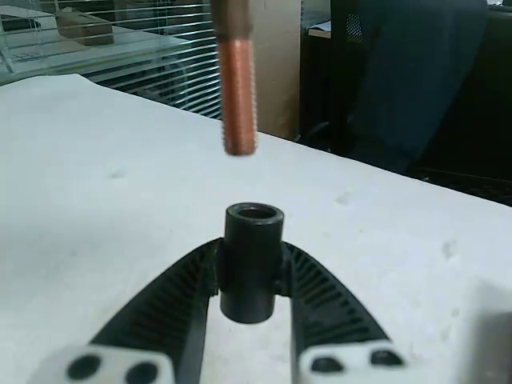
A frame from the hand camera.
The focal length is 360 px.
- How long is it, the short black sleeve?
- 4.3 cm.
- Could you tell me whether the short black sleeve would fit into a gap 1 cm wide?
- No.
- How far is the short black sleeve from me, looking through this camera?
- 12.2 cm.
